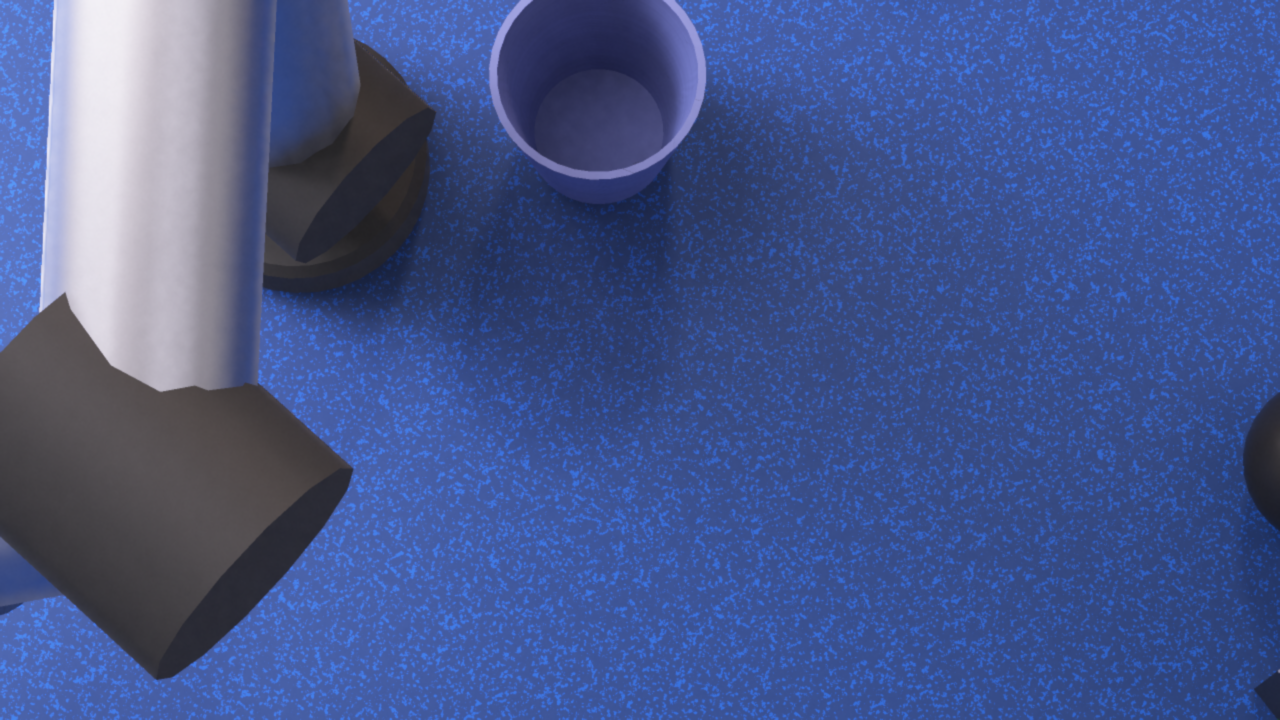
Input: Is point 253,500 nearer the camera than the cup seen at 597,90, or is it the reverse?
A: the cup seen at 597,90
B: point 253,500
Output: B
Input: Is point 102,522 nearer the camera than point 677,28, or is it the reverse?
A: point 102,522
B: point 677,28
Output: A
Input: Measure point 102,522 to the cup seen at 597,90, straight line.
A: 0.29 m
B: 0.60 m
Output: B
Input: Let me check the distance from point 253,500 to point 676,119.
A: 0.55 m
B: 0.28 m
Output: A
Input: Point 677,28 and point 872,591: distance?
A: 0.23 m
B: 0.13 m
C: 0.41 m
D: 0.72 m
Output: A
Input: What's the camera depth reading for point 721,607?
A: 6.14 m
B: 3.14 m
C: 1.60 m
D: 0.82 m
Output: C
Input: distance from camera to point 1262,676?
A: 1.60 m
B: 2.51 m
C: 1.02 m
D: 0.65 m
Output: A
